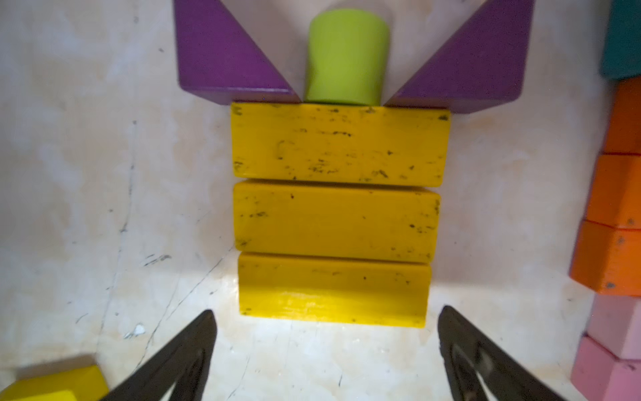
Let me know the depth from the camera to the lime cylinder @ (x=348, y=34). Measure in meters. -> 0.087m
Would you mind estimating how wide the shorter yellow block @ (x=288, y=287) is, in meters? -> 0.028m
